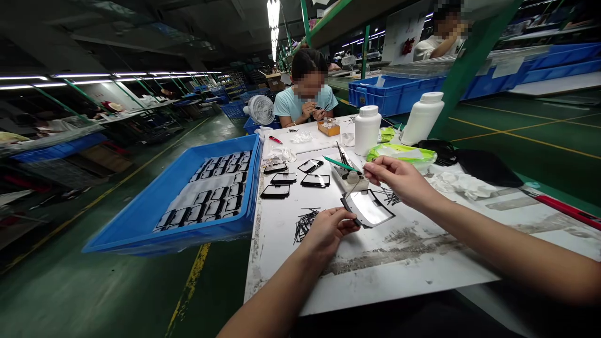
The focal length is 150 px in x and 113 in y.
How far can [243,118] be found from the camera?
3.42m

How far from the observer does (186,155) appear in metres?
0.83

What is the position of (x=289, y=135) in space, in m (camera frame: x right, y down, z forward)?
(-0.085, -0.216, 0.724)

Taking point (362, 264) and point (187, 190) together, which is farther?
point (187, 190)

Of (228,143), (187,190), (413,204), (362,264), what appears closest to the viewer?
(413,204)

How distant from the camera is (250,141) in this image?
0.89 metres

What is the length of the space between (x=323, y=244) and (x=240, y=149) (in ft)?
2.96

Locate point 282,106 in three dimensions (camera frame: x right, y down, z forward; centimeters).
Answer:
(-15.0, -50.7, 92.3)

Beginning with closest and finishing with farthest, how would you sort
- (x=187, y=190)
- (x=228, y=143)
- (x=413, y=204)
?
(x=413, y=204) < (x=187, y=190) < (x=228, y=143)

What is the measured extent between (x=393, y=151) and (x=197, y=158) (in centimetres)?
101.7

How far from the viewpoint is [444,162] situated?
0.41m

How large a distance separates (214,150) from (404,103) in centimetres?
109.0

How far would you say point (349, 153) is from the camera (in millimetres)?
539

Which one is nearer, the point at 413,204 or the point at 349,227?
the point at 413,204

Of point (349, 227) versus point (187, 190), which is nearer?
point (349, 227)

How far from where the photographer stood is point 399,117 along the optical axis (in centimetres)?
74.6

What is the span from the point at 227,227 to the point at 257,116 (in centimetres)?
116.5

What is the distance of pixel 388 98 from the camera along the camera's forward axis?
0.68m

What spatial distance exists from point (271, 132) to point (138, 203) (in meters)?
0.68

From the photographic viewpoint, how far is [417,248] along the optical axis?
0.846 feet

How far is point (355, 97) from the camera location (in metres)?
0.93

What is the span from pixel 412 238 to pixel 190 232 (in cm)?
53.7

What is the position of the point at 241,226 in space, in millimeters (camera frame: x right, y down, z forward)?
(-187, 216, 425)
